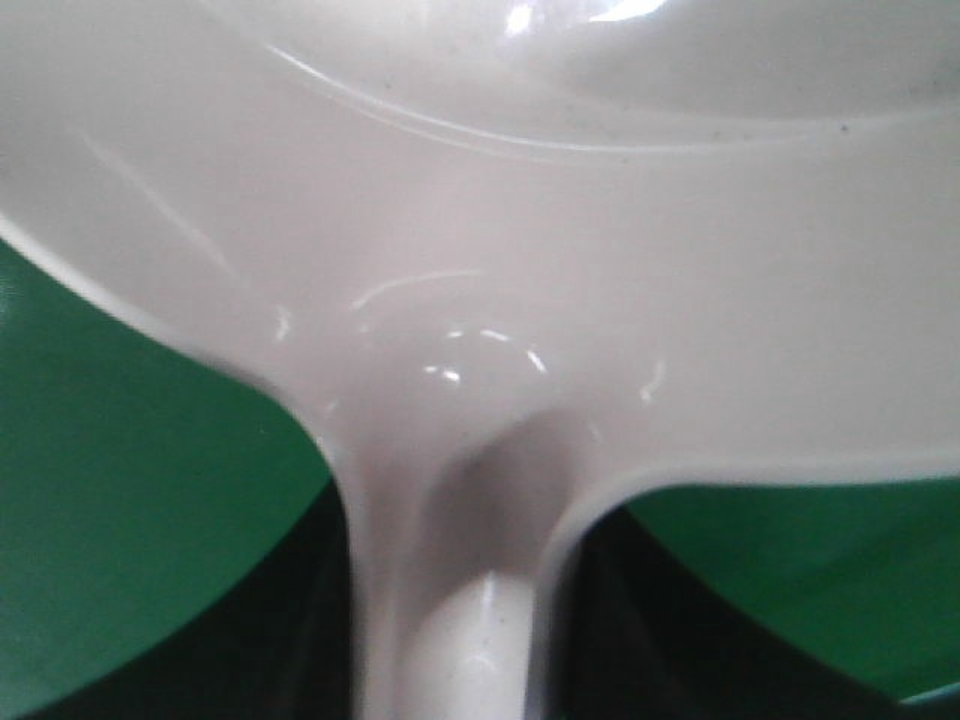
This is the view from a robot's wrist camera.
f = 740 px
<question>What's the depth of the handle at pixel (452, 632) in this frame, in centimetres?</question>
<answer>It's 10.5 centimetres away.</answer>
<question>Compute the x-y correction (end-effector frame, no approach) needed to point the gripper at the handle at pixel (452, 632). Give it in centimetres.</question>
<answer>0.1 centimetres to the left and 0.6 centimetres down, roughly.</answer>
